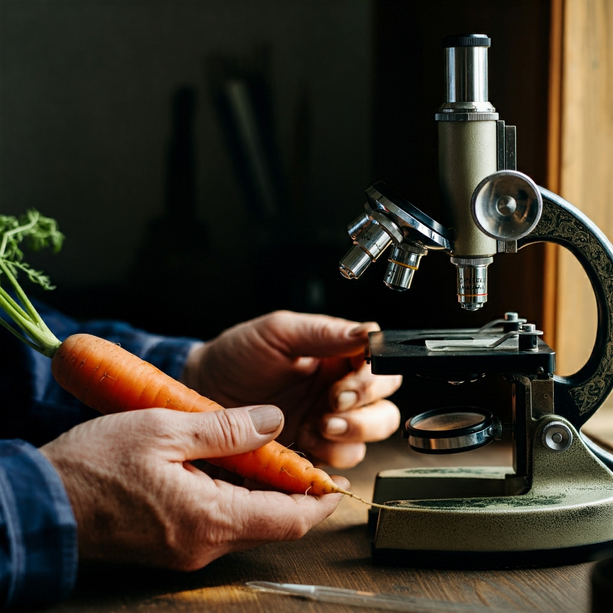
Planning a pinch grasp on the microscope body tube seen at (467, 159): how wide is it? Round it. -> 3 centimetres
real length of the objective lens seen at (369, 243)? Round it. -> 4 centimetres
how far away is the orange carrot seen at (156, 388) from the camera in this shot
Round it. -> 68 centimetres
how wide is the objective lens seen at (369, 243), more than 1 centimetre? True or false? -> True
Depth of the objective lens seen at (369, 243) from the viewer? Round it. -> 64 centimetres
What does the microscope body tube seen at (467, 159) measure lengthwise? Round it. -> 16 centimetres
